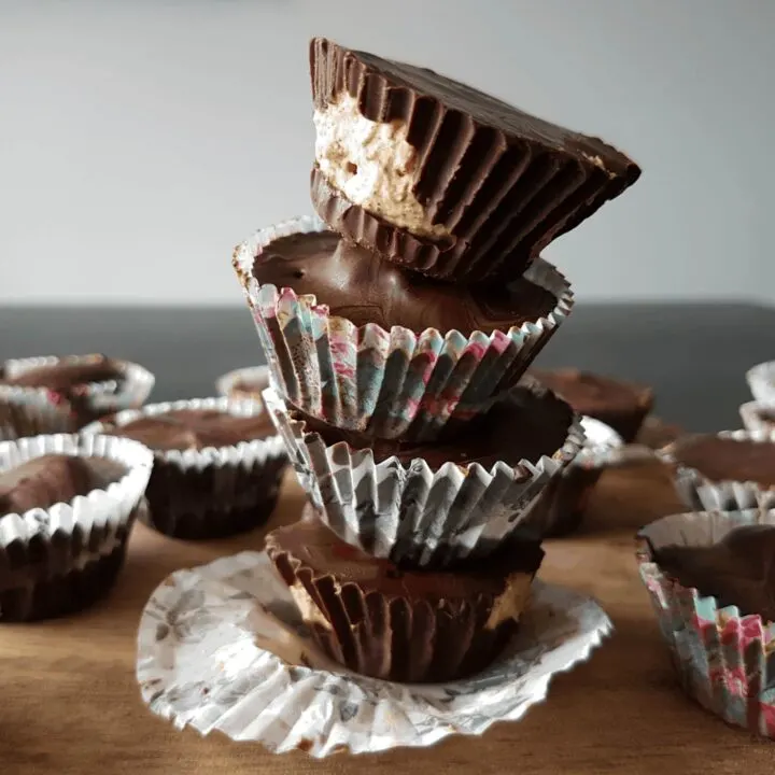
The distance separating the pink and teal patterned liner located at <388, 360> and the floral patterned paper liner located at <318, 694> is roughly 70 mm.
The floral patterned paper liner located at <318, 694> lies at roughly 271 mm from the camera.
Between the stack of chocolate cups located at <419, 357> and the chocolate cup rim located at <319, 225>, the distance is 57 mm.
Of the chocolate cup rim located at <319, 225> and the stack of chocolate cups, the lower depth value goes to the stack of chocolate cups.
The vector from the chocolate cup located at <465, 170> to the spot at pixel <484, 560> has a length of 88 mm.
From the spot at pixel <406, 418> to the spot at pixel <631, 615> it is 96 mm.
